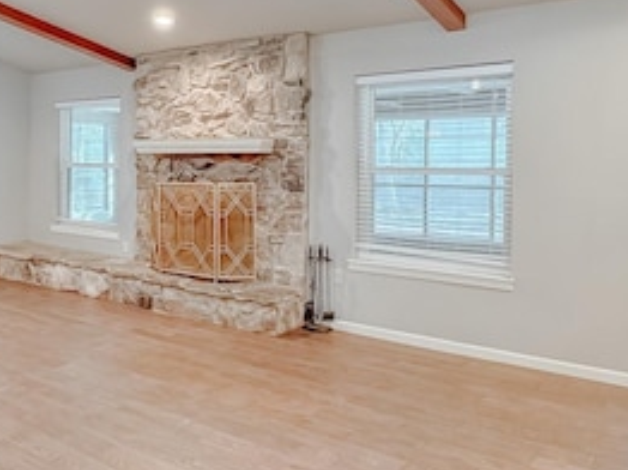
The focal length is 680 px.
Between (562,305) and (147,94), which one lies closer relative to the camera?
(562,305)

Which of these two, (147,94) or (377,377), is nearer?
(377,377)

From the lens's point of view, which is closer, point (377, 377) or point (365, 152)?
point (377, 377)

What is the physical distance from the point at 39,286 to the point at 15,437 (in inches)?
157

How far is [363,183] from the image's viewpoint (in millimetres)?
5676

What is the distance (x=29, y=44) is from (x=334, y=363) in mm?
4640

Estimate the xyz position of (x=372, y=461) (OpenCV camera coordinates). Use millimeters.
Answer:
(240, 1049, 3390)

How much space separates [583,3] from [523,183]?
4.03 ft

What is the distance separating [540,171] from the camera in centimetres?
493

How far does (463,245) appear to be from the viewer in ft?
17.8

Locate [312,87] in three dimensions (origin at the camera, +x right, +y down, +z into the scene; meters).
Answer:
(-0.04, -1.27, 5.77)

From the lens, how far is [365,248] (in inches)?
225

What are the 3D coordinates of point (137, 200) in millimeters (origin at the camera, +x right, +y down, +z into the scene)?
(-1865, -370, 6876)

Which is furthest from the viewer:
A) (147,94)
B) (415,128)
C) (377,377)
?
(147,94)

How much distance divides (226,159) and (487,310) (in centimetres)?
256

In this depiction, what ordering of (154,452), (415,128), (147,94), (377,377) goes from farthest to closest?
(147,94) > (415,128) > (377,377) > (154,452)

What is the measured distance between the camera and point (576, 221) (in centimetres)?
483

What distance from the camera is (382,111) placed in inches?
223

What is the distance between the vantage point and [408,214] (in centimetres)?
563

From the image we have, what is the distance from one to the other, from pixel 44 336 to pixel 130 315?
1.00m

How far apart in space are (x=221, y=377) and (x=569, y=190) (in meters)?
2.60

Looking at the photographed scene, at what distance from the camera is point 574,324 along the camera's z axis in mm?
4884

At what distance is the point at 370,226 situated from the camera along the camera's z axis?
5.73m
